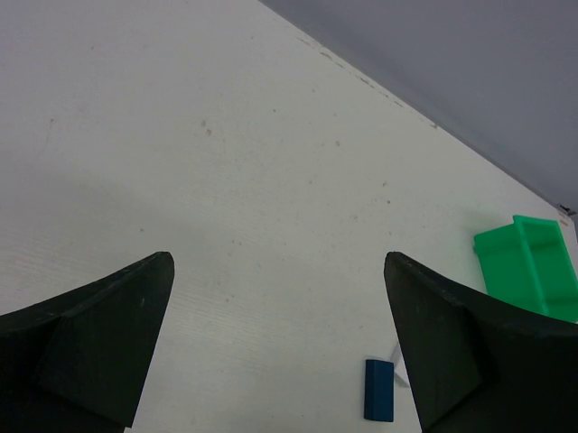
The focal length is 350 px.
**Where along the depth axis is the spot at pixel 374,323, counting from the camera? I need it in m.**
0.421 metres

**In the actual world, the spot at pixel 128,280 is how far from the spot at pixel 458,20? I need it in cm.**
57.1 centimetres

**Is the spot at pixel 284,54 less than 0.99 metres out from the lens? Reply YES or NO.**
YES

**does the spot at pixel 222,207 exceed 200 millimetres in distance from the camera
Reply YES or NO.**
YES

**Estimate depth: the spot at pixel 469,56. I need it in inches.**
21.4 inches

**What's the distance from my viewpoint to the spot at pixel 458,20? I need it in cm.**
49.9 centimetres

